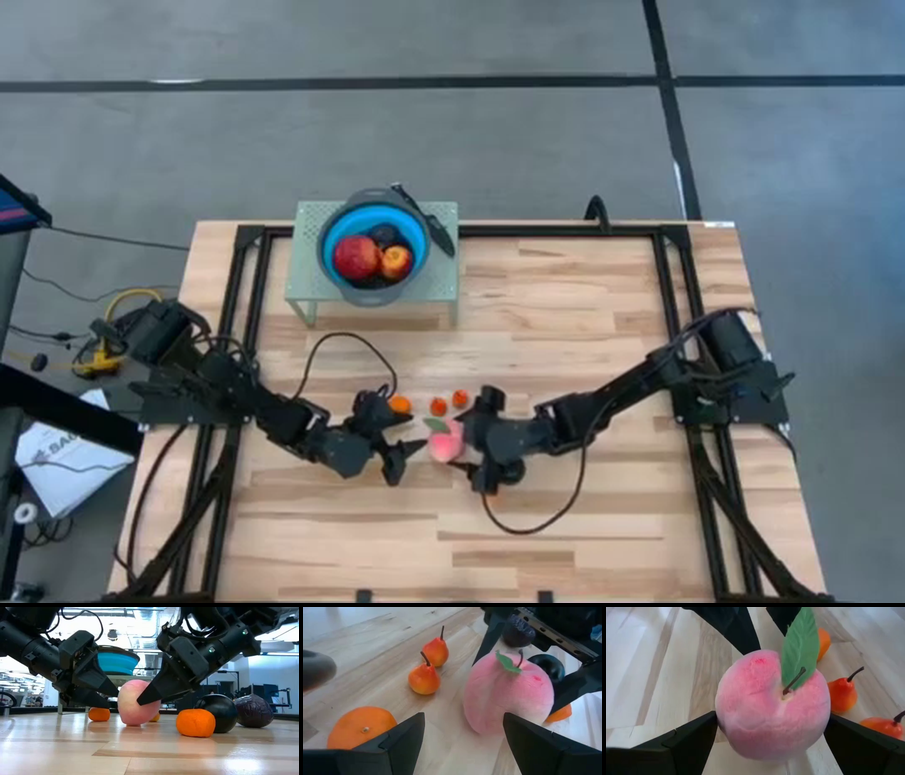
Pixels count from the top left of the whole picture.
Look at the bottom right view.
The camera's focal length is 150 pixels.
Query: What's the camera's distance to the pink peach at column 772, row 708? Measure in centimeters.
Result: 7.6 cm.
